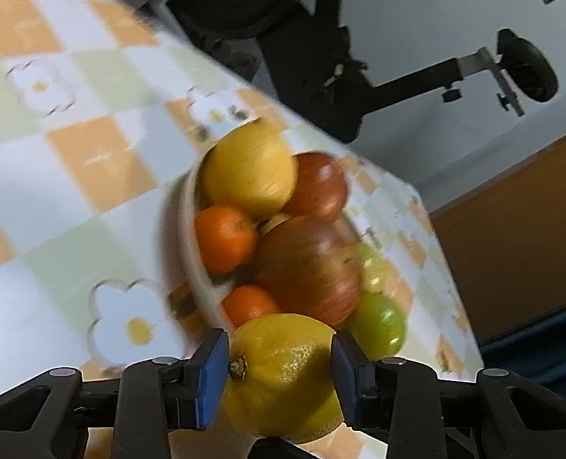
please estimate depth for the spot at <101, 234>
(Unit: mm)

Around 224 mm.

How far away does the spot at <265, 220> sit from the point where this was shot? (Unit: mm)

Somewhere near 293 mm.

The spot at <70, 100> is how far from the camera? (Unit: mm)

That's 249 mm.

Taking depth into account, what's the distance between the spot at <268, 192> and the spot at <371, 275>? (Unit: mm)

I get 113 mm.

